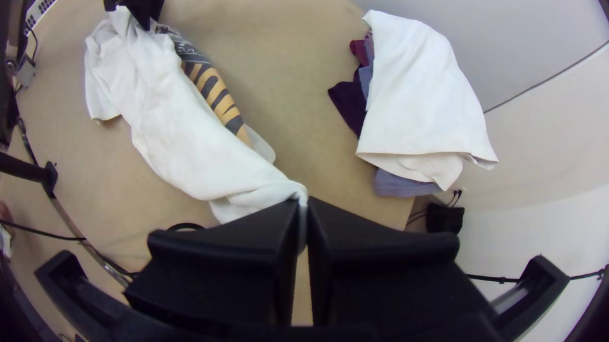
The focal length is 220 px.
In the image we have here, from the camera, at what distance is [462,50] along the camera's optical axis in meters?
0.480

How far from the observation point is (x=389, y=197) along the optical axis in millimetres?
359

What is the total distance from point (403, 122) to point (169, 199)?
1.139ft

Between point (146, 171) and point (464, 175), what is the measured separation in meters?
1.339

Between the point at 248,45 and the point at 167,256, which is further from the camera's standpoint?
the point at 248,45

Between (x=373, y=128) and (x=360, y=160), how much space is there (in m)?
0.078

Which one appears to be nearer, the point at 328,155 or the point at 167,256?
the point at 167,256

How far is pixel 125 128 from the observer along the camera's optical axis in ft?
0.829

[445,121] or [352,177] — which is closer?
[445,121]

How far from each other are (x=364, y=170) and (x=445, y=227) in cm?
145.0

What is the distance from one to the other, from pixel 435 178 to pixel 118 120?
507mm

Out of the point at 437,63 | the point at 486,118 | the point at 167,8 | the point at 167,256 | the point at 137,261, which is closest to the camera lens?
the point at 167,256

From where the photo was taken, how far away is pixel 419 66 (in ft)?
0.951

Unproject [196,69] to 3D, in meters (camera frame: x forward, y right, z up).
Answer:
(0.241, -0.137, 0.095)

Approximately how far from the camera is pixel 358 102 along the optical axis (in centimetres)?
36.6

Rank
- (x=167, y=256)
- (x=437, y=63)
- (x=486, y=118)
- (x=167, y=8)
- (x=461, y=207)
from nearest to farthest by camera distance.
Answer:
(x=167, y=256) < (x=437, y=63) < (x=167, y=8) < (x=486, y=118) < (x=461, y=207)

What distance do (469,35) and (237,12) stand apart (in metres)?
0.609

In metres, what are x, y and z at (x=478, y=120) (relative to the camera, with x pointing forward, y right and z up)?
(0.259, 0.269, 0.038)

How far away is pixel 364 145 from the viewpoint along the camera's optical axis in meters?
0.304

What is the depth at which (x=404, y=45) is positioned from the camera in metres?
0.295

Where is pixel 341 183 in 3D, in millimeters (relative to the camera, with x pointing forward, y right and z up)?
(340, 58, -61)

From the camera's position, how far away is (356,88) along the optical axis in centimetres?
37.3

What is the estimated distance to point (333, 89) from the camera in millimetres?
370
